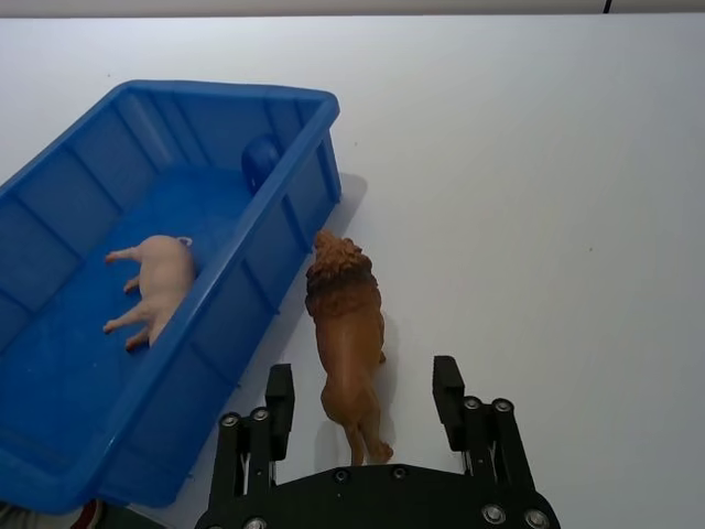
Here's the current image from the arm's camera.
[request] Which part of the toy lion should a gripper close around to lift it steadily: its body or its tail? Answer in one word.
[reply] Body
[request] The table seen at (529, 165) — depth (centimeters)?
[reply] 29.9
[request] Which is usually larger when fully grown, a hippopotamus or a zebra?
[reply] A hippopotamus
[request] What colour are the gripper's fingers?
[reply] The gripper's fingers are black.
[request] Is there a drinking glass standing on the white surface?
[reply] No, there isn't.
